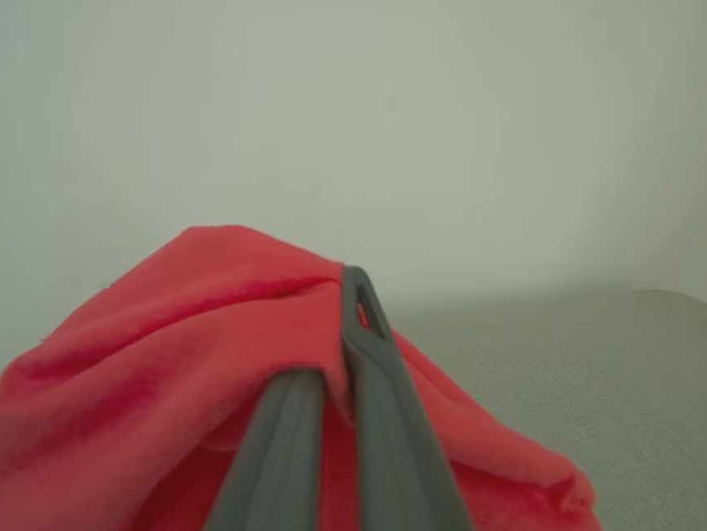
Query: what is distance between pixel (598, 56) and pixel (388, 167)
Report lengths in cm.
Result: 22.9 centimeters
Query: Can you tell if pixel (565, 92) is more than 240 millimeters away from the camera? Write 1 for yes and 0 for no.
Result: 1
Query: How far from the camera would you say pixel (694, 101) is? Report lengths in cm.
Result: 48.0 centimeters
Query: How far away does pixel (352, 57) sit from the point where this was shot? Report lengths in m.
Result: 0.367 meters
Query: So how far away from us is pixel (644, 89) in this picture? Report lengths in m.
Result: 0.445 meters
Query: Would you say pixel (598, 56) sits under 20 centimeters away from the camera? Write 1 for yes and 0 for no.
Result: 0
